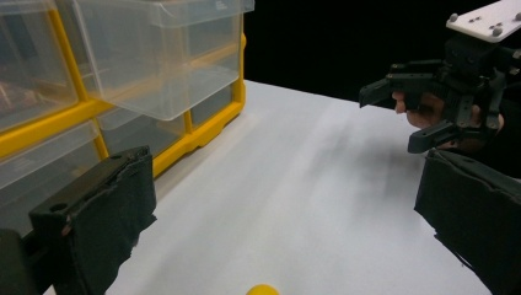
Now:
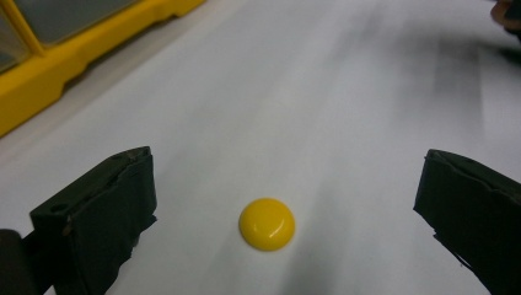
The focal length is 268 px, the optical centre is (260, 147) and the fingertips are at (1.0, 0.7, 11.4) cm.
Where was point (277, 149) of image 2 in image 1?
[269, 247]
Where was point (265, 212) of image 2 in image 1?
[260, 294]
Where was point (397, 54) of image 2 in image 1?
[358, 167]
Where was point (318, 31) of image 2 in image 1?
[301, 151]
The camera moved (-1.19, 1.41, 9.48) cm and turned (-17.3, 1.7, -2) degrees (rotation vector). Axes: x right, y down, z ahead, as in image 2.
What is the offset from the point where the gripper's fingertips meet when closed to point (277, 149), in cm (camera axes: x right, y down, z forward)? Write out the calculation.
Same point in image 1: (269, 247)
Lens distortion: small
Without the rotation = (269, 247) rotated by (17.3, -1.7, 2) degrees = (259, 162)
Shift in x = 259 − 277 = -18 px
Pixels from centre = 259 − 260 = -1 px
Depth = (focal length × move right − pixels from centre × move ahead) / shift = (268 × (-1.19) − (-1) × 9.48) / (-18) = (-318.92 − (-9.48)) / (-18) = -309.44 / (-18) = 17.2 cm
Right of the camera = (x − centre x) × depth / focal length = (277 − 260) × 17.2 / 268 = 1.1 cm
Down from the camera = (y − centre y) × depth / focal length = (149 − 147) × 17.2 / 268 = 0.1 cm
From the fingertips = (right, down, depth) − fingertips = (1.1, 0.1, 17.2) − (1.0, 0.7, 11.4) = (0.1, -0.6, 5.8) cm
Would the fingertips close on that exact spot? no
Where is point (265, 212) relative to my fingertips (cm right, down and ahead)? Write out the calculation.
Same point in image 1: (260, 294)
Lens distortion: small
Without the rotation = (260, 294) rotated by (17.3, -1.7, 2) degrees = (249, 201)
Shift in x = 249 − 265 = -16 px
Pixels from centre = 249 − 260 = -11 px
Depth = (focal length × move right − pixels from centre × move ahead) / shift = (268 × (-1.19) − (-11) × 9.48) / (-16) = (-318.92 − (-104.28)) / (-16) = -214.64 / (-16) = 13.4 cm
Right of the camera = (x − centre x) × depth / focal length = (265 − 260) × 13.4 / 268 = 0.2 cm
Down from the camera = (y − centre y) × depth / focal length = (212 − 147) × 13.4 / 268 = 3.2 cm
From the fingertips = (right, down, depth) − fingertips = (0.2, 3.2, 13.4) − (1.0, 0.7, 11.4) = (-0.8, 2.5, 2.0) cm
Would the fingertips close on that exact spot? no
